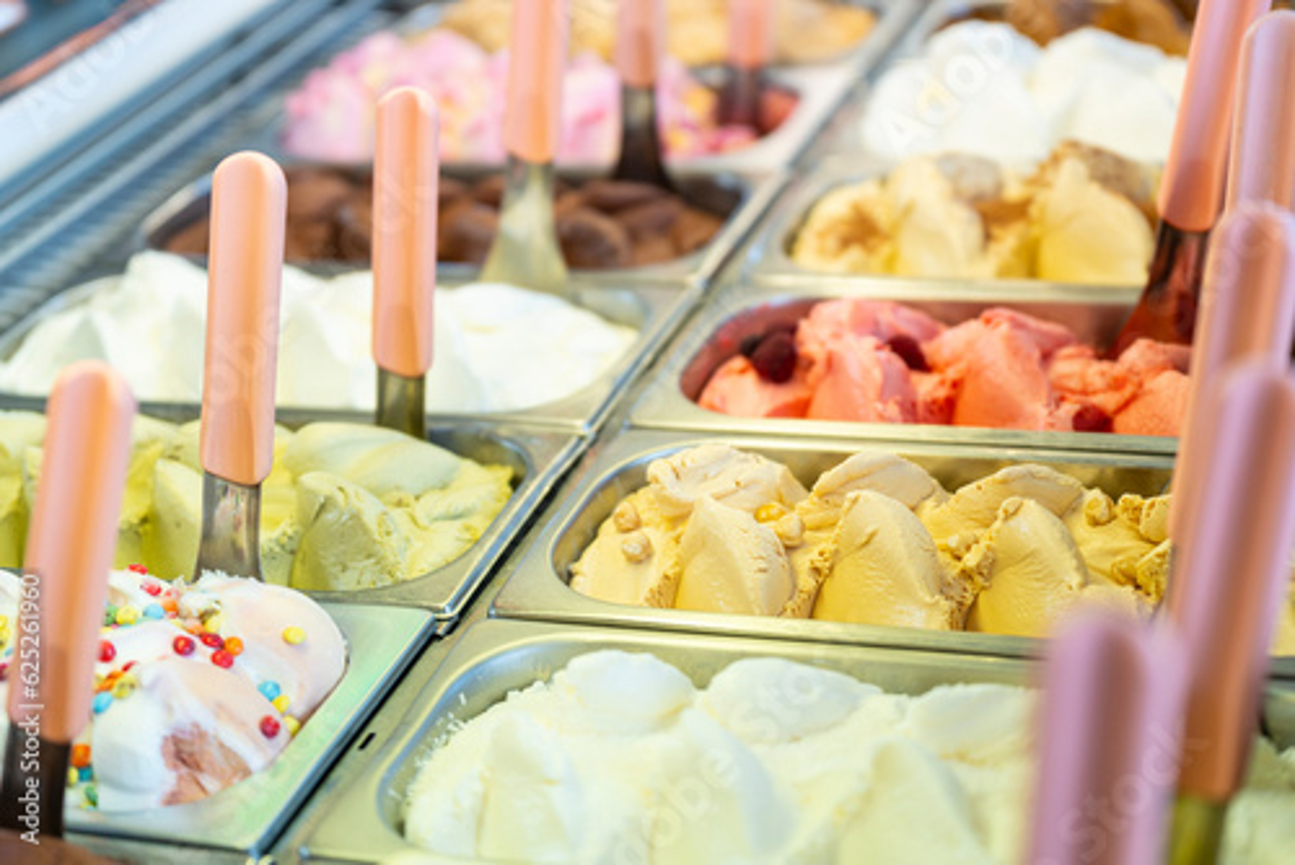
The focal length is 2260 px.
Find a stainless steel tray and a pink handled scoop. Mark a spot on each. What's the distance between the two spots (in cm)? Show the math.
Stainless steel tray: pixel (806, 462), depth ≈ 106.6 cm
Pink handled scoop: pixel (242, 361), depth ≈ 86.7 cm
Difference across the image ≈ 23.5 cm
Depth difference = 106.6 − 86.7 = 19.9 cm
Distance = √(difference across the image² + depth difference²) = √(23.5² + 19.9²) = 30.8 cm
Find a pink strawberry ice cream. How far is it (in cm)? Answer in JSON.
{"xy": [480, 104], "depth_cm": 159.6}
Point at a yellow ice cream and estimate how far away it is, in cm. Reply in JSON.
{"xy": [306, 506], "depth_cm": 98.2}
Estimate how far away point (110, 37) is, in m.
1.355
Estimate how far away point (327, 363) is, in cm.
114.4
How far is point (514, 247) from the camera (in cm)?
127.9
